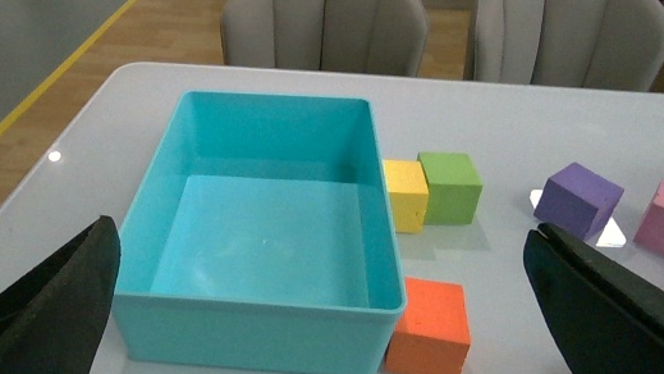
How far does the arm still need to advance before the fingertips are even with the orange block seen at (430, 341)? roughly 19.2 centimetres
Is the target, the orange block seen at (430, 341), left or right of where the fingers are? right
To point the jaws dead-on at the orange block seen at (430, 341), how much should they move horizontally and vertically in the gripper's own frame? 11.9 centimetres to the right, 28.2 centimetres down
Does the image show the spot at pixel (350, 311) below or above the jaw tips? below
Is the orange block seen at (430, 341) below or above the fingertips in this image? below
